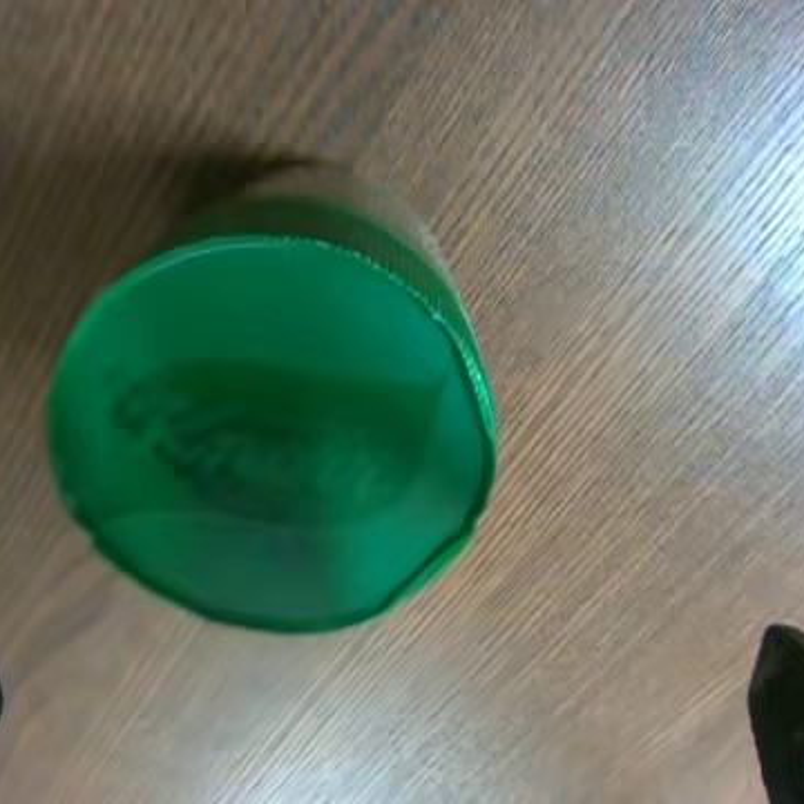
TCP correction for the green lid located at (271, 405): left 0.016m, then up 0.027m
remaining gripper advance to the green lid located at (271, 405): 0.022m
